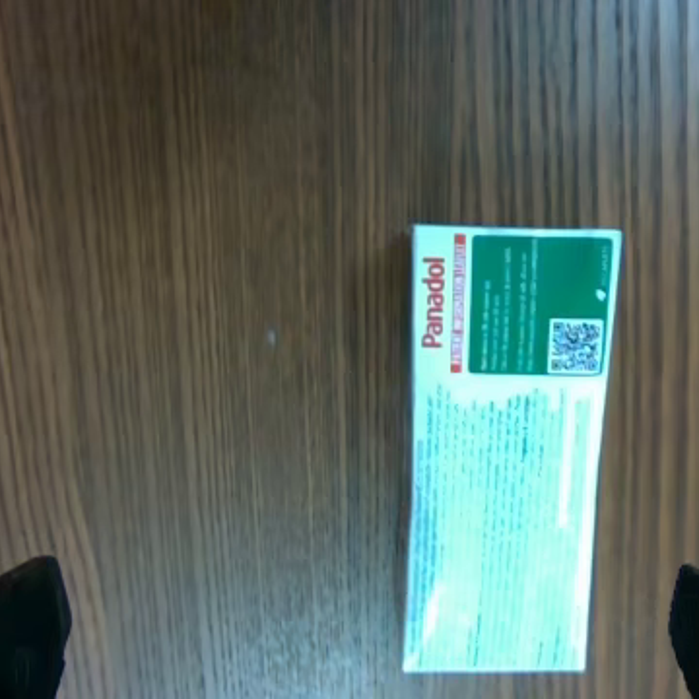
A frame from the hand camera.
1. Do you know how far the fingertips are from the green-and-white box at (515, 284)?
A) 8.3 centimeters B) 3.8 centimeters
A
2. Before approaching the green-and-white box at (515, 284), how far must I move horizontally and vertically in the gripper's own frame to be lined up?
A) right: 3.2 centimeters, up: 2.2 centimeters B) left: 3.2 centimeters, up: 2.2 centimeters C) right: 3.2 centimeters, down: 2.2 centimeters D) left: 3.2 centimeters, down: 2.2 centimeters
A
